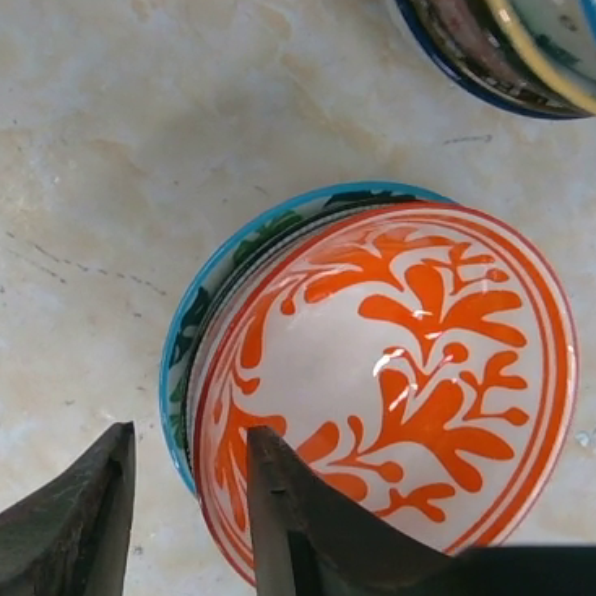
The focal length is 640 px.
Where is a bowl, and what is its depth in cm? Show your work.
Position in the image: (400, 346)
Endpoints: (195, 410), (576, 357)
Size in the image = √((576 − 195)² + (410 − 357)²) = 385 px
True size ≈ 10.2 cm
Distance = focal length × true size / size in the image = 640 × 10.2 / 385 = 17.0 cm
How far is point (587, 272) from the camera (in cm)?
25.8
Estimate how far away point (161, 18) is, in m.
0.207
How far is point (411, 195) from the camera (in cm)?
17.4
